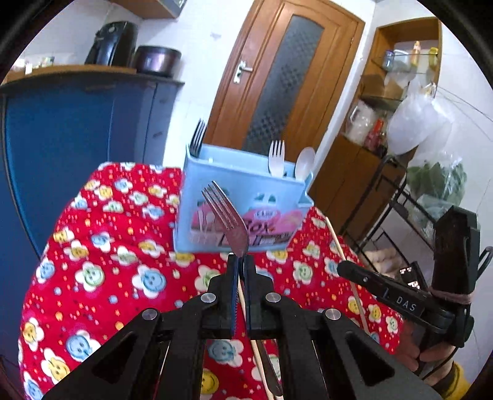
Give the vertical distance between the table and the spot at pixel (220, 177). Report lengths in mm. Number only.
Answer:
121
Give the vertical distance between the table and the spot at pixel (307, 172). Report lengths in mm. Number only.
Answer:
133
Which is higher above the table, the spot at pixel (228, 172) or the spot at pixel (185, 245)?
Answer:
spot at pixel (228, 172)
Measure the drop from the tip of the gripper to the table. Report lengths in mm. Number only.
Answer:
106
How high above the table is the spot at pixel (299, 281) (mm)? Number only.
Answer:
0
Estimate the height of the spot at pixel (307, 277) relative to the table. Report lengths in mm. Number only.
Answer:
0
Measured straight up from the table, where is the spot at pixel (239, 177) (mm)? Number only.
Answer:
125
